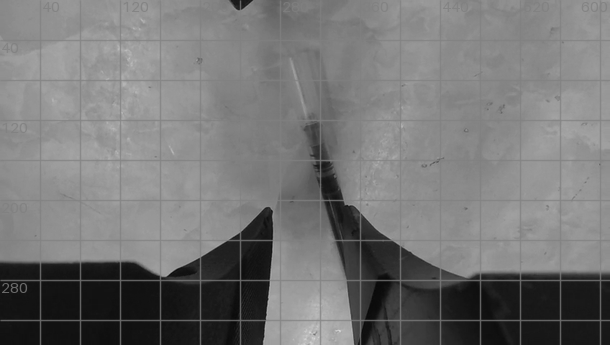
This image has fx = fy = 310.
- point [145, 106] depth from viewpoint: 13.8cm
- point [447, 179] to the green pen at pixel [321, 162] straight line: 6.8cm
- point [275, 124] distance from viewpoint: 14.5cm
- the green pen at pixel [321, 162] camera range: 15.1cm
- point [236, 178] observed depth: 15.3cm
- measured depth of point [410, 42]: 13.7cm
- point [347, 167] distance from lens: 15.5cm
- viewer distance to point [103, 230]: 15.7cm
